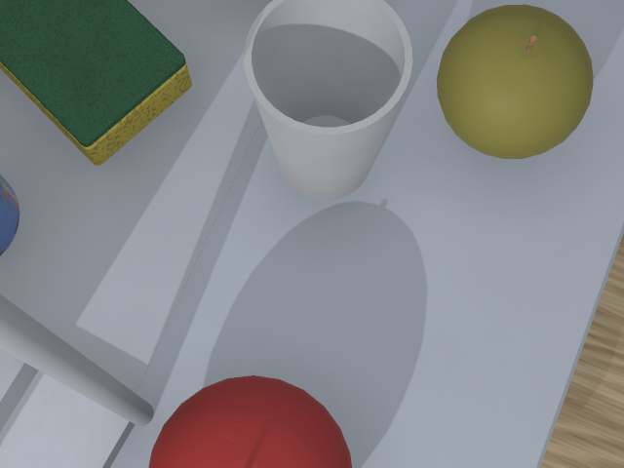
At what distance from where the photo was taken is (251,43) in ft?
1.234

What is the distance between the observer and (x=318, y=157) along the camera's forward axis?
1.301ft

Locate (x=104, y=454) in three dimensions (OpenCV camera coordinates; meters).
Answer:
(-0.090, 0.096, 0.421)

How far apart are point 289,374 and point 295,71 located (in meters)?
0.137

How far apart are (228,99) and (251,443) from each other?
190 mm

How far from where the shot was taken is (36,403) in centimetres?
42.7

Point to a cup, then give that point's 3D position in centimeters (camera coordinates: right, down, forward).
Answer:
(327, 87), at (0.7, -6.8, 45.3)

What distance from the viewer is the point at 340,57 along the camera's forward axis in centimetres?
42.7

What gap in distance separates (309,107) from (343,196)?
4.6cm

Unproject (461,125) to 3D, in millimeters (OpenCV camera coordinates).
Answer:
(68, -49, 440)

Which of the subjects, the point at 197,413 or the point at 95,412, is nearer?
the point at 197,413

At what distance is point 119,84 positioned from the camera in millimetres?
453

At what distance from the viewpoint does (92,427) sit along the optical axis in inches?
16.70

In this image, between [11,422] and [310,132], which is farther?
[11,422]

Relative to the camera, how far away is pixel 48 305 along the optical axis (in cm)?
45.5

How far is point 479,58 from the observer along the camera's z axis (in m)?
0.424

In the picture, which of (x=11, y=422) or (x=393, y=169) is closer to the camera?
(x=11, y=422)

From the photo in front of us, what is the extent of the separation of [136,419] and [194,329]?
5.4 cm
